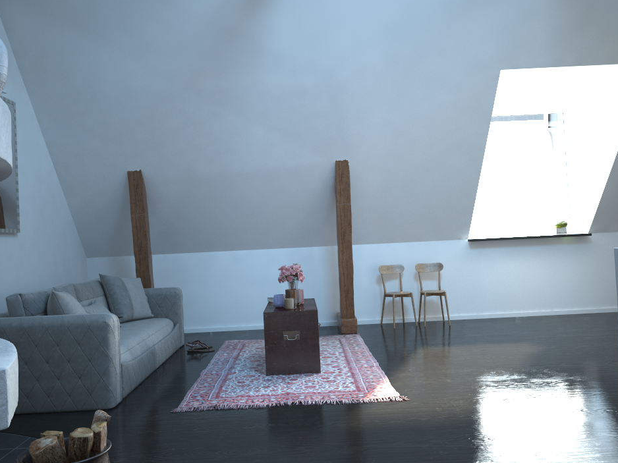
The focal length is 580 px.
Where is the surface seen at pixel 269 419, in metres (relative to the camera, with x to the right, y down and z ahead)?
(-0.23, 1.10, 3.41)

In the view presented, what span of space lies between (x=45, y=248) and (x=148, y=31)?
239cm

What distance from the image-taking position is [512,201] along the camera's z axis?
2275 centimetres

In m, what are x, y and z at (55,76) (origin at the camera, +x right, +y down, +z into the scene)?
(-2.40, -1.47, 5.48)

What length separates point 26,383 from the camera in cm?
374

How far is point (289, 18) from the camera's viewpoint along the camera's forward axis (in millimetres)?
5234

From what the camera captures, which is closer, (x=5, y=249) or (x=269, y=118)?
(x=5, y=249)

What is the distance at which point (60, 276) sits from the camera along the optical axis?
615 centimetres

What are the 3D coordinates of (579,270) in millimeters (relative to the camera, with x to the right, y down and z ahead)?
(3233, 464, 7053)

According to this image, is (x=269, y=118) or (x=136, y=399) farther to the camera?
(x=269, y=118)

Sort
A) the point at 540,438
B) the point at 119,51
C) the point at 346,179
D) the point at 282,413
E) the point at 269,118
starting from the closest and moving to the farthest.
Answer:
the point at 540,438
the point at 282,413
the point at 119,51
the point at 269,118
the point at 346,179

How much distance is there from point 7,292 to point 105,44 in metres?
2.38

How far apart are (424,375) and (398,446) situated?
1472 mm

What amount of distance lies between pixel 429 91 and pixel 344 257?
6.38 ft

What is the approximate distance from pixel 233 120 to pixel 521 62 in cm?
285

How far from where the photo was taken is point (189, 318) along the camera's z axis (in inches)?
274

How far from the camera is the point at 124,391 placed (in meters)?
4.04

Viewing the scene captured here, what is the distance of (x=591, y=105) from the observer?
6804 mm

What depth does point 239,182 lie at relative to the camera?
250 inches

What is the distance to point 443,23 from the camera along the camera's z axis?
210 inches

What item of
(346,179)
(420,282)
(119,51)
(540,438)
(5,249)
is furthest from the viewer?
(420,282)

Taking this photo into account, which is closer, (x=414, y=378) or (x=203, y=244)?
(x=414, y=378)

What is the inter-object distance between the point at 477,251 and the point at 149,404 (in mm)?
4505
